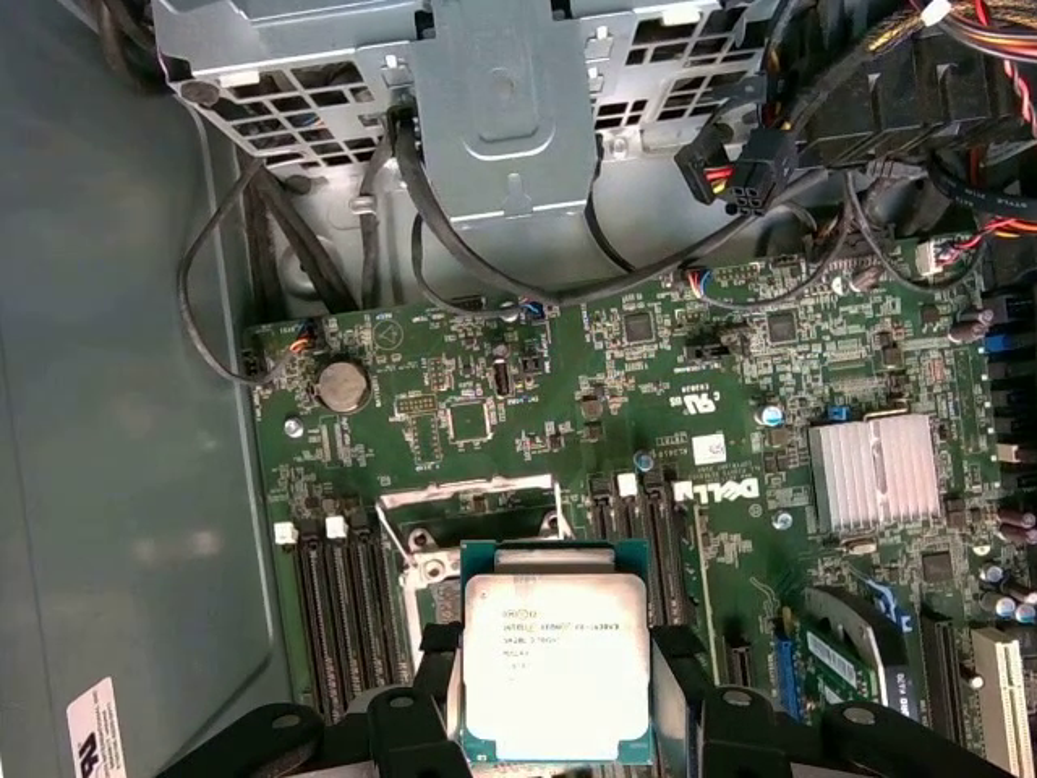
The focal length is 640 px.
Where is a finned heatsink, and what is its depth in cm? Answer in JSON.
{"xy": [875, 470], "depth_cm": 25.3}
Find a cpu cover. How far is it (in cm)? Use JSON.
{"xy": [477, 490], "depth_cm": 26.4}
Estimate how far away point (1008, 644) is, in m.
0.249
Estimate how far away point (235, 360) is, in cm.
25.6
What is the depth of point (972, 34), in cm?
15.5
